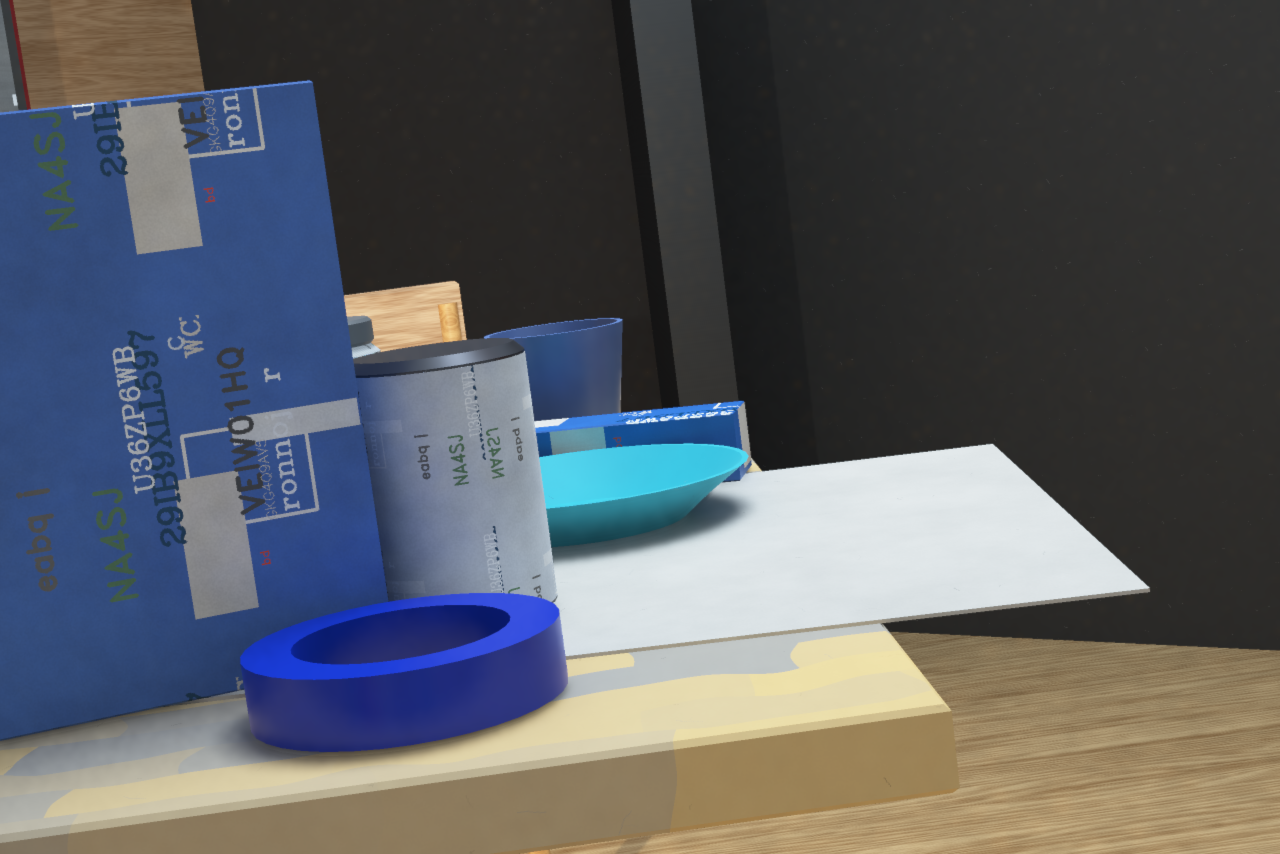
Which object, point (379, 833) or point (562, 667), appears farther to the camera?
point (562, 667)

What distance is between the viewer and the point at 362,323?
1087 mm

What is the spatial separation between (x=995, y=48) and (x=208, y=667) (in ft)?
9.847

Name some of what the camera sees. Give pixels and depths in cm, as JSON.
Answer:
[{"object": "can", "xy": [456, 470], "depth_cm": 73.8}]

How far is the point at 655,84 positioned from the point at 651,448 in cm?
235.4

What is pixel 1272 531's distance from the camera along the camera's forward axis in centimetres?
335.6

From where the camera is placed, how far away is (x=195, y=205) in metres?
0.690

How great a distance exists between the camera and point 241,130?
0.693 meters

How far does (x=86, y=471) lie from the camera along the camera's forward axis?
68.4 centimetres

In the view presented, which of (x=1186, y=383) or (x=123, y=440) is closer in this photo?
(x=123, y=440)

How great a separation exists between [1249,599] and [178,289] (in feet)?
9.859

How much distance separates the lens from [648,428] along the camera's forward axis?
103.0cm

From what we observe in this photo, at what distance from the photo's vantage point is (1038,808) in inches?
108.99

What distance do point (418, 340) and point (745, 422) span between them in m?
1.744

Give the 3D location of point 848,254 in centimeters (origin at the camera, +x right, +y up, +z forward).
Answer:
(40.6, 33.6, 374.7)

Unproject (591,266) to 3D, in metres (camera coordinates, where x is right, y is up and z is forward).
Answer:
(-0.104, 0.343, 4.117)

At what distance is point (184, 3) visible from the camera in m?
4.663
